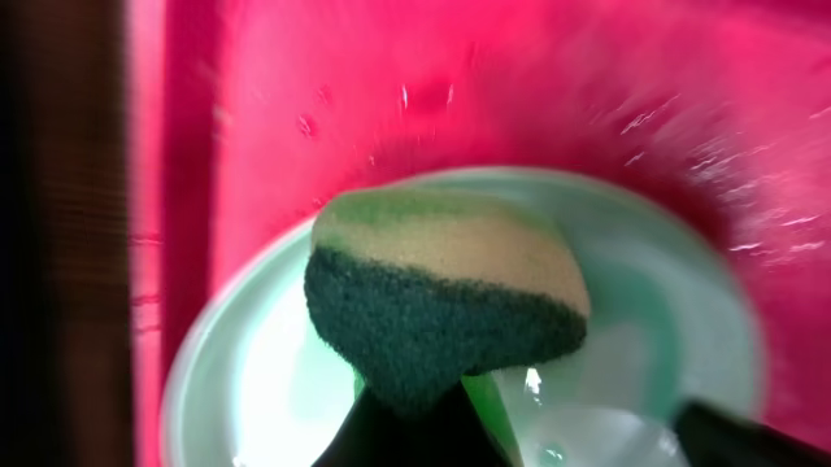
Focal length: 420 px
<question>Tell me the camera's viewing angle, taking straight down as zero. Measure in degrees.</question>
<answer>~20 degrees</answer>
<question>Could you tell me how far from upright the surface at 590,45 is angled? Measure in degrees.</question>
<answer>~88 degrees</answer>
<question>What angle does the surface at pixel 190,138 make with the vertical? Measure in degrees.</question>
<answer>~35 degrees</answer>
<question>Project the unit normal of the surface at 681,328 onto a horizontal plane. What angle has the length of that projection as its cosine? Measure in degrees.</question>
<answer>~83 degrees</answer>
